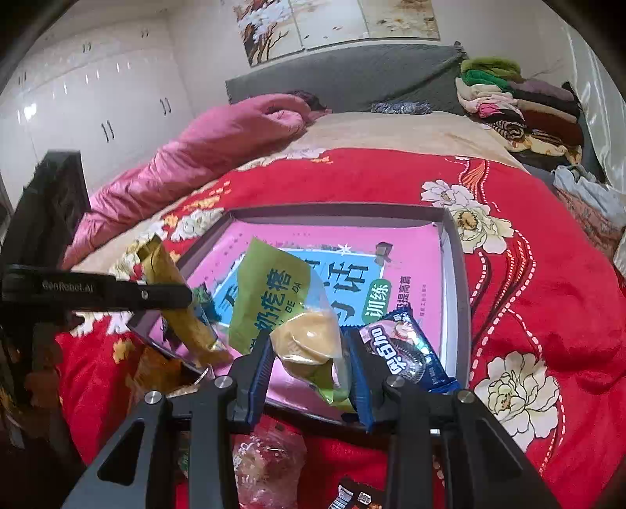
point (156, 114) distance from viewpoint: 69.8 in
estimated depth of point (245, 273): 4.7 in
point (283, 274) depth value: 4.6 in
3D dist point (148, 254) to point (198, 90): 117.8 in
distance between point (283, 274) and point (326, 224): 7.6 in
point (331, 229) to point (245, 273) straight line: 7.3 in
